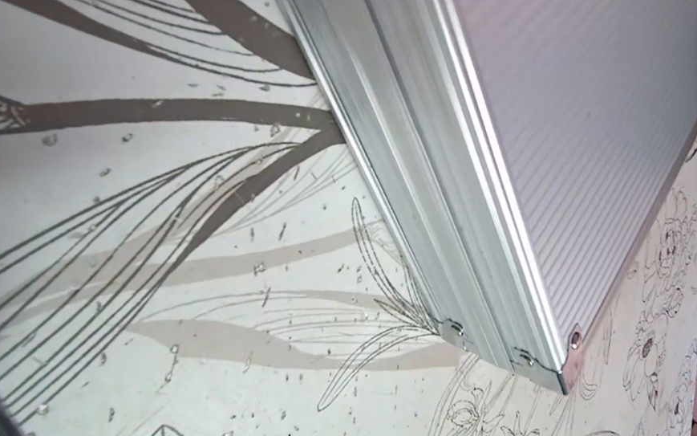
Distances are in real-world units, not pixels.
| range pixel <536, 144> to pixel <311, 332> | 0.096 metres |
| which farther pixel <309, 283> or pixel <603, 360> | pixel <603, 360> |
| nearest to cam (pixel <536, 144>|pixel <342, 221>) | pixel <536, 144> |
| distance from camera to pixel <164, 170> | 0.153 metres |
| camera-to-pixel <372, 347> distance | 0.213 metres |
